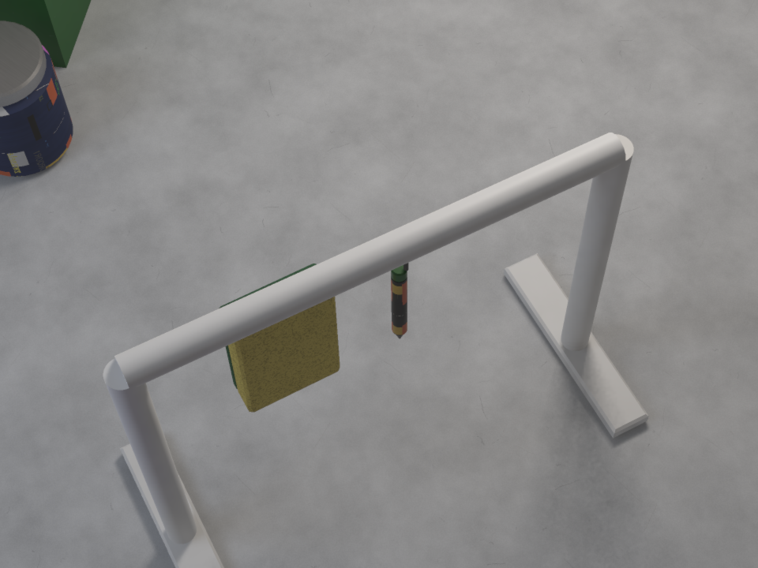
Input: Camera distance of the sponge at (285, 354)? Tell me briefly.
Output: The depth is 87cm.
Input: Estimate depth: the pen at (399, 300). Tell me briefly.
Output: It's 89cm away.
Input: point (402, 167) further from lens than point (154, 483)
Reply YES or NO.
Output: YES
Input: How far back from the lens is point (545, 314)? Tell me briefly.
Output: It's about 109cm away.
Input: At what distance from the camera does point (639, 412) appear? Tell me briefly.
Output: It's roughly 105cm from the lens.
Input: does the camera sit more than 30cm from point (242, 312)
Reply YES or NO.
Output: YES
